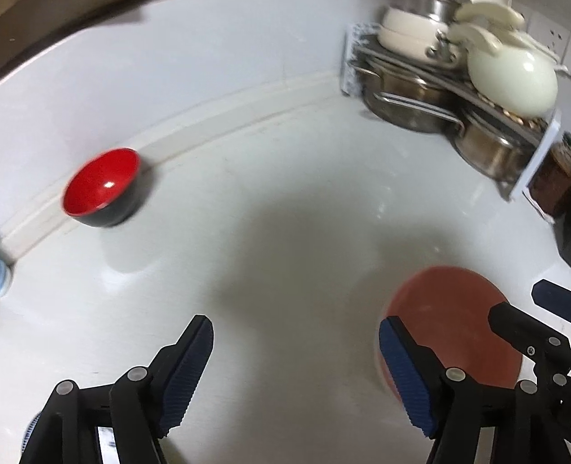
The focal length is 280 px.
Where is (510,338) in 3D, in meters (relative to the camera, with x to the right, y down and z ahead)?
(0.114, 0.052, 0.097)

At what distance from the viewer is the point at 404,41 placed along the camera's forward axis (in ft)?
1.138

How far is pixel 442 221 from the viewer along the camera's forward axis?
316mm

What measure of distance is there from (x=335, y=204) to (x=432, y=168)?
0.189 m

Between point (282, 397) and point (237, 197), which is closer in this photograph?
point (282, 397)

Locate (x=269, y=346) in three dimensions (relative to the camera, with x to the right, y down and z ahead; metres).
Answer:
(-0.015, 0.101, 0.229)

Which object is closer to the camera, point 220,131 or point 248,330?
point 248,330

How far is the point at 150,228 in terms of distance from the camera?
1.035ft

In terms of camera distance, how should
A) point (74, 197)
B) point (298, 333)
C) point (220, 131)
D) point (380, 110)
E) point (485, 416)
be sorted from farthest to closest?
point (380, 110) > point (220, 131) > point (74, 197) > point (298, 333) > point (485, 416)

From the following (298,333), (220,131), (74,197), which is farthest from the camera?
(220,131)

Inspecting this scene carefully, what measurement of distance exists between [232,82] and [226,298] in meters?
0.334

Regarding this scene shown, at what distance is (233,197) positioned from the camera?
343 millimetres

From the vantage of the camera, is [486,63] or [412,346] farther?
[486,63]

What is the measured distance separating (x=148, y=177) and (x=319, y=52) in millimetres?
375

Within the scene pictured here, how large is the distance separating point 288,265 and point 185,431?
0.191m

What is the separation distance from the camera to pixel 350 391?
20.2 centimetres

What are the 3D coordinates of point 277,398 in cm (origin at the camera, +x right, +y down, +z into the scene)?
(-0.8, 13.8, 20.0)

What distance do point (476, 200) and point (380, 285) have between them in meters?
0.232

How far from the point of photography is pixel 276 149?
15.89 inches

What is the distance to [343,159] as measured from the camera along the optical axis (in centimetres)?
38.9

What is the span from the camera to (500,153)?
336mm

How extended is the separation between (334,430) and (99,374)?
23.1cm

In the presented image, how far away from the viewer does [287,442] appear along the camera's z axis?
0.578 feet
